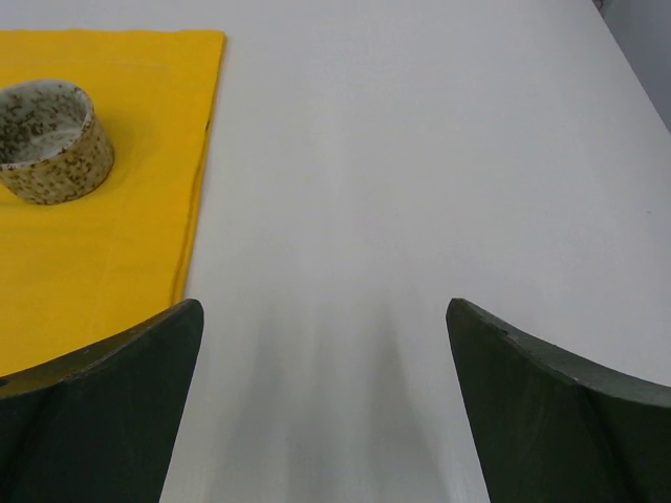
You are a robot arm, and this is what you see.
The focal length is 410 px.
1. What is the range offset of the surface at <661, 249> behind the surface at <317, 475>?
Approximately 63 mm.
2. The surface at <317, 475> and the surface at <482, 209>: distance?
Approximately 178 mm.
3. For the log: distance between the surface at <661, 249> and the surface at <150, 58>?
Approximately 380 mm.
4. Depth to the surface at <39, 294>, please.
Approximately 219 mm.
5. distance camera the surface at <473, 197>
Approximately 260 mm.
